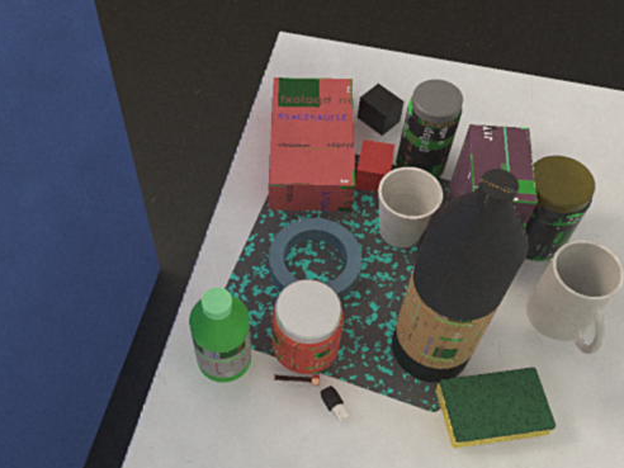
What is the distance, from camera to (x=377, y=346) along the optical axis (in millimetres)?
891

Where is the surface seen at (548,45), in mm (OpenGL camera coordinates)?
(696, 558, -2387)

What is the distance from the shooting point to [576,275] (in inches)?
35.94

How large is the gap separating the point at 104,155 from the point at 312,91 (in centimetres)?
52.6

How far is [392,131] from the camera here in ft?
3.49

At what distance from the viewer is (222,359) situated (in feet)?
2.64

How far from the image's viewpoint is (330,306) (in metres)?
0.81

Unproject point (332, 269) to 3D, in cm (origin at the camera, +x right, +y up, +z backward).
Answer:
(2.5, -4.3, -94.3)

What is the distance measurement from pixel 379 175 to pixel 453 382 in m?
0.28

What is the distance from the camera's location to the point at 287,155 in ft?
3.16

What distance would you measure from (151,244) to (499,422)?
114.2 cm

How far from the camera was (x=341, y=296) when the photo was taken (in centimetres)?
91.3

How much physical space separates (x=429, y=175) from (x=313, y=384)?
0.28 meters

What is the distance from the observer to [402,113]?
1.08 meters
